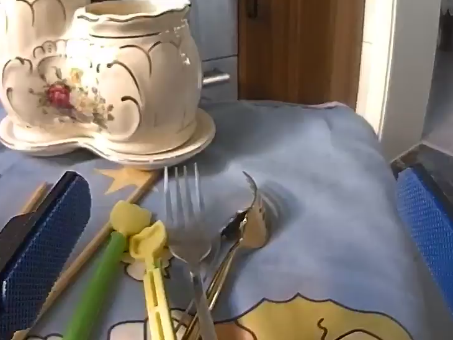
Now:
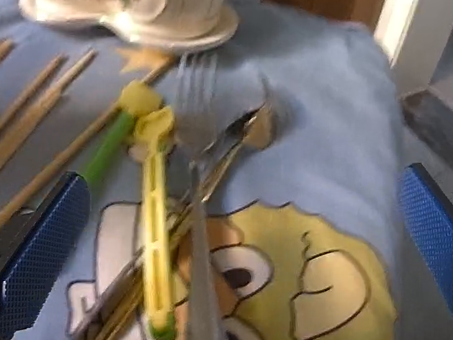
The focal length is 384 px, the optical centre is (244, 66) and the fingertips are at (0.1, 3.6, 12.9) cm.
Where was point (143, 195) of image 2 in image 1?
[147, 312]
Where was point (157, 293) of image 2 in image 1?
out of view
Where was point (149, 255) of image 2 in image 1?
out of view
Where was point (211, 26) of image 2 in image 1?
[188, 135]
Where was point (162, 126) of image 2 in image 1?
[155, 242]
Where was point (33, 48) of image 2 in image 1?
[16, 177]
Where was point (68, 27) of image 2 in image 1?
[49, 153]
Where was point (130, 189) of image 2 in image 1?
[133, 307]
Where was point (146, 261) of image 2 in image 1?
out of view
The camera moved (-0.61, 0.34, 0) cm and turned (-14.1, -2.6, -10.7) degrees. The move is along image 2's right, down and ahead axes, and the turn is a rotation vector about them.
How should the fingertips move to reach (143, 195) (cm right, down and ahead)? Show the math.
In image 1: (147, 312)
Lens distortion: too large to triangulate
Estimated depth: about 17.6 cm
Right of the camera: about -5.0 cm
Down from the camera: about 6.3 cm
Offset = (right, down, depth) - fingertips = (-5.0, 6.3, 17.6) - (0.1, 3.6, 12.9) = (-5.1, 2.7, 4.7) cm
Between the fingers? no
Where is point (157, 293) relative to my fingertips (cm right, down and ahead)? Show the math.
In image 1: out of view, so can't triangulate
Estimated depth: about 11.7 cm
Right of the camera: about -3.1 cm
Down from the camera: about 8.1 cm
Offset = (right, down, depth) - fingertips = (-3.1, 8.1, 11.7) - (0.1, 3.6, 12.9) = (-3.2, 4.5, -1.2) cm
Between the fingers? no
